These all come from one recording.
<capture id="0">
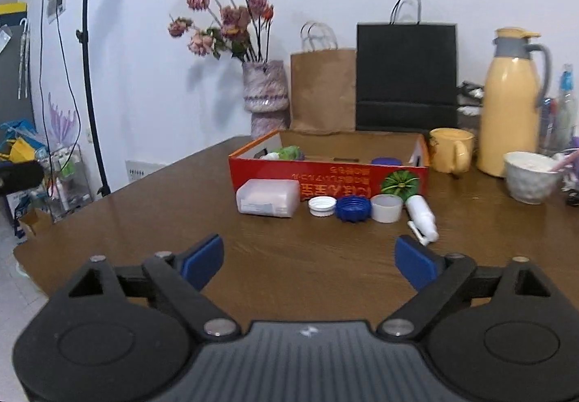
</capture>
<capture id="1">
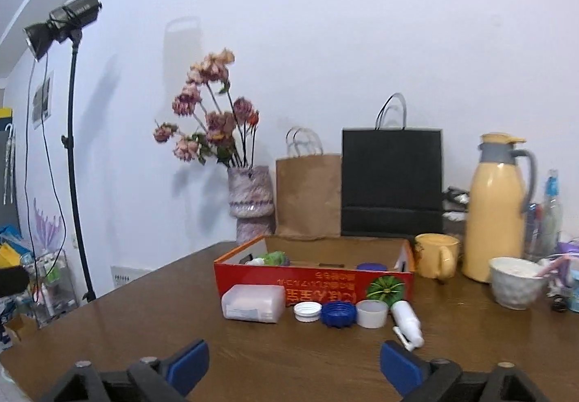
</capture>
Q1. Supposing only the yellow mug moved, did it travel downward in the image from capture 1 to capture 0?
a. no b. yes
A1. a

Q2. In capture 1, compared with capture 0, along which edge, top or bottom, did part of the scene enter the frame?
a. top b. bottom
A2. a

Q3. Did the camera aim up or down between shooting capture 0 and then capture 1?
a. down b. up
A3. b

